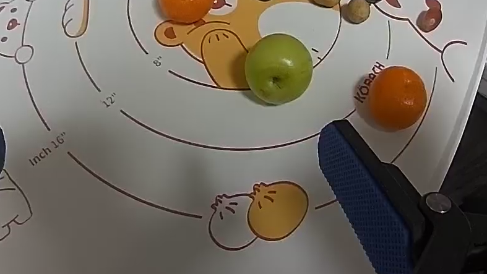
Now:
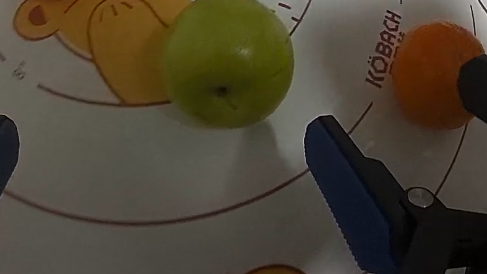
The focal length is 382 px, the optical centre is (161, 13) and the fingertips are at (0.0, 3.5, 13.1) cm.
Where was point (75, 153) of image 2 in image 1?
[187, 108]
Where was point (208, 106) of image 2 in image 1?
[266, 86]
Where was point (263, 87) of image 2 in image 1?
[296, 80]
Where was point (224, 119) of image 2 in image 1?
[273, 95]
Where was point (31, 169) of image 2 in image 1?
[158, 114]
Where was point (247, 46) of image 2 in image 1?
[290, 59]
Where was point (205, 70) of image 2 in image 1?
[267, 67]
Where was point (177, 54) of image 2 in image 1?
[253, 59]
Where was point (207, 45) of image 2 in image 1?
[270, 55]
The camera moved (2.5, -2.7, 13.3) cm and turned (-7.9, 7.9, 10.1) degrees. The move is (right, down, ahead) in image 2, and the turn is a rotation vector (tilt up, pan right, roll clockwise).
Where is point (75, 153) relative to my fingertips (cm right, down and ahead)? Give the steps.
In image 1: (187, 108)
Lens distortion: noticeable, but triangulation still works here
With the camera's turn undone = (187, 108) rotated by (7.9, -7.9, -10.1) degrees = (146, 52)
Parallax in y = 52 - 153 = -101 px
Pixels from centre = 52 - 13 = 39 px
Depth = (focal length * move down - pixels from centre * move ahead) / parallax = (382 * (-2.7) - 39 * 13.3) / (-101) = (-1031.4 - 518.7) / (-101) = -1550.1 / (-101) = 15.3 cm
Right of the camera ≈ -3.7 cm
Down from the camera ≈ 6.0 cm
From the fingertips = (right, down, depth) - fingertips = (-3.7, 6.0, 15.3) - (0.0, 3.5, 13.1) = (-3.7, 2.5, 2.2) cm
Between the fingers? no
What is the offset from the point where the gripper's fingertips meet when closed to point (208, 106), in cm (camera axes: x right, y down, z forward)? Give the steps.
In image 1: (266, 86)
Lens distortion: small
With the camera's turn undone = (266, 86) rotated by (7.9, -7.9, -10.1) degrees = (216, 17)
Parallax in y = 17 - 106 = -89 px
Pixels from centre = 17 - 13 = 4 px
Depth = (focal length * move down - pixels from centre * move ahead) / parallax = (382 * (-2.7) - 4 * 13.3) / (-89) = (-1031.4 - 53.2) / (-89) = -1084.6 / (-89) = 12.2 cm
Right of the camera = (x - centre x) * depth / focal length = (208 - 161) * 12.2 / 382 = 1.5 cm
Down from the camera = (y - centre y) * depth / focal length = (106 - 13) * 12.2 / 382 = 3.0 cm
From the fingertips = (right, down, depth) - fingertips = (1.5, 3.0, 12.2) - (0.0, 3.5, 13.1) = (1.5, -0.5, -0.9) cm
Between the fingers? yes
